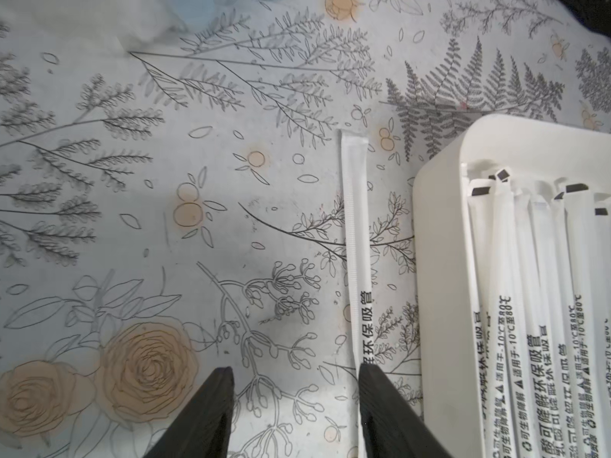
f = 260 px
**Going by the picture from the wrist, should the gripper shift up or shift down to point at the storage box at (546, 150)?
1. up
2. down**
1

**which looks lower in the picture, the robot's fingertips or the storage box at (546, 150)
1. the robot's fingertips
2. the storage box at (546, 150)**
1

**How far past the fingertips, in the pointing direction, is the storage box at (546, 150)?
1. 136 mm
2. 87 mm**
2

